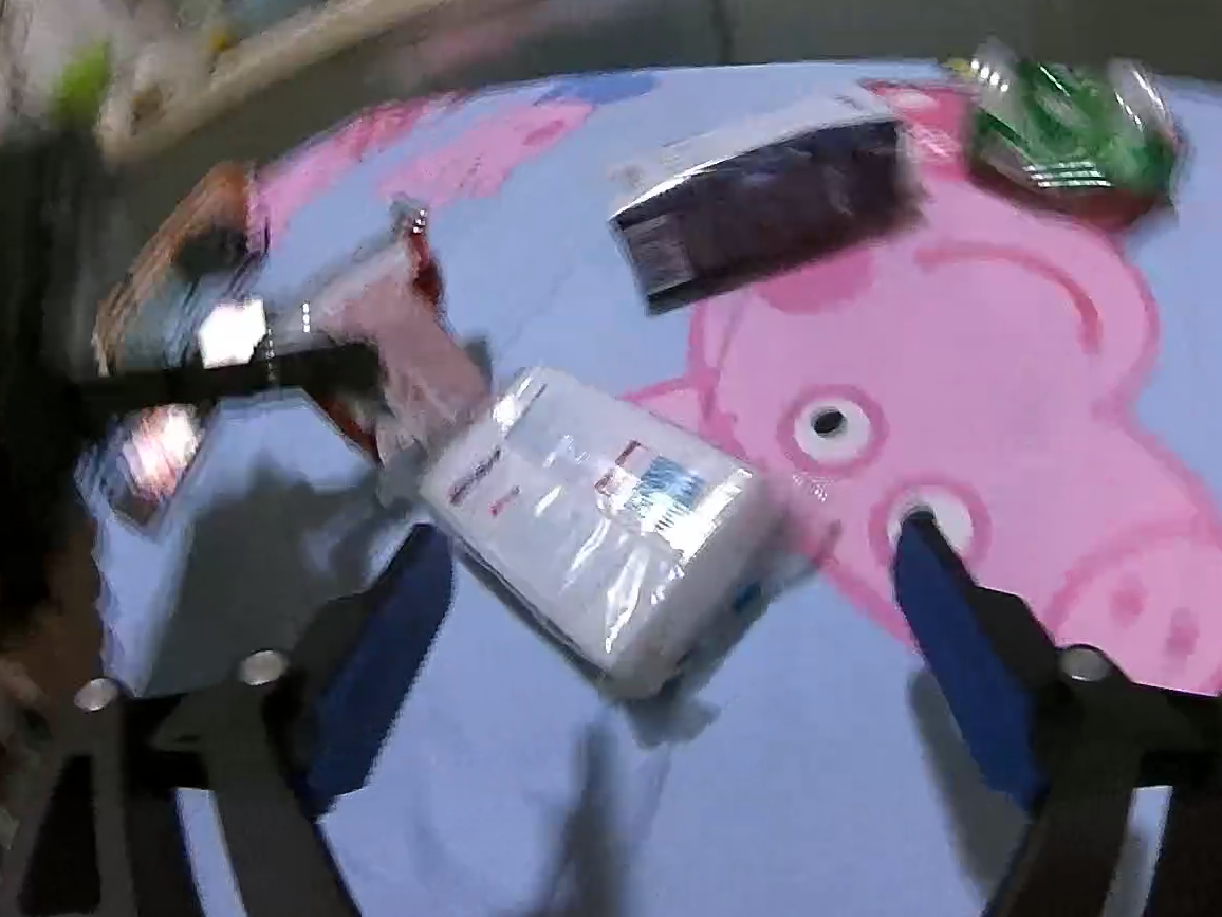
1. What's the tissue pack's width? Round it.
7 cm
2. Which is nearer to the camera, would you say: the tissue pack or the crushed green can?
the tissue pack
3. Please report the distance between the lens and the dark carton. Round it.
26 cm
4. How wide must the gripper open to fit around the dark carton? Round it.
7 cm
5. Q: distance between the dark carton at (762, 214) and the crushed green can at (1074, 134)? Round it.
16 cm
